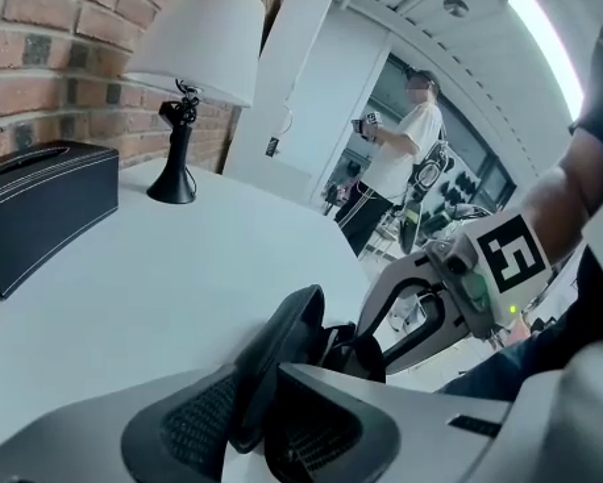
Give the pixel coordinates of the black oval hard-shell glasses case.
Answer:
(281,349)

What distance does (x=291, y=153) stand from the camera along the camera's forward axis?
2.410 m

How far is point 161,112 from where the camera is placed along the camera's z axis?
0.820 feet

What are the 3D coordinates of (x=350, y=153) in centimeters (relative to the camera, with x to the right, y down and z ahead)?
(71.4, -123.1, 276.9)

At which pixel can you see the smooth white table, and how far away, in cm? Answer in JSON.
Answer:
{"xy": [123, 296], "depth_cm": 13.9}

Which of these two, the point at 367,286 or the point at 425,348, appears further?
the point at 367,286

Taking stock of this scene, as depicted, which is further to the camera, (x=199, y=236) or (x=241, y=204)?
(x=241, y=204)

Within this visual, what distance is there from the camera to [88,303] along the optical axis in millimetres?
111

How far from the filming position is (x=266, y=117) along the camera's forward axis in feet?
4.038

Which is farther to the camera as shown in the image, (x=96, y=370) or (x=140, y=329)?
(x=140, y=329)

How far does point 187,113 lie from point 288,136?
227.6 cm

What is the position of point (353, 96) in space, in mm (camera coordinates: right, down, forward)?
(683, -1725, 2197)

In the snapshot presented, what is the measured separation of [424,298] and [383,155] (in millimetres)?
1288

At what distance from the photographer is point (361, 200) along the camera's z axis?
1.305 meters

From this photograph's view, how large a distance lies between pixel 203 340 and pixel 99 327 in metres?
0.098

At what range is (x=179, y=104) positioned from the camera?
26.1 centimetres

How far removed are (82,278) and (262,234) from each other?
295 mm

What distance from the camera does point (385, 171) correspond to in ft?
4.065

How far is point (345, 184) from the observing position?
9.867ft
